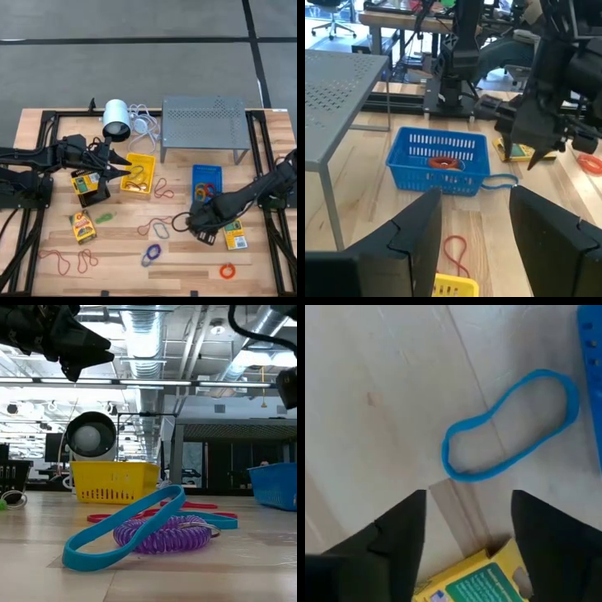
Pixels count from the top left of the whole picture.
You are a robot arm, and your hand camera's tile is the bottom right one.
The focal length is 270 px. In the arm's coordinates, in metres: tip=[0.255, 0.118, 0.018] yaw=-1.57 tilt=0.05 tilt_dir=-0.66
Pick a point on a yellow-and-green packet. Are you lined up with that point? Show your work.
Yellow-and-green packet: at (481, 577)
Where the gripper would land: (462, 471)
Offset right in the image ≈ 0.012 m
Offset up in the image ≈ -0.064 m
Image right, in the arm's axes = (cos(yaw), sin(yaw)) = (cos(-1.57), sin(-1.57)) = (0.001, -1.000)
Image up, in the arm's axes = (-sin(yaw), cos(yaw)) = (1.000, 0.001)
Move = offset right · image right + offset up · image up = 0.012 · (0.001, -1.000) + (-0.064) · (1.000, 0.001) = (-0.064, -0.012) m
Target = tip + move = (0.255, 0.118) + (-0.064, -0.012) = (0.191, 0.106) m
Distance to move = √((-0.064)² + (-0.012)²) = 0.065 m
Lined up (within 0.02 m)? 0.065 ≥ 0.02, so no
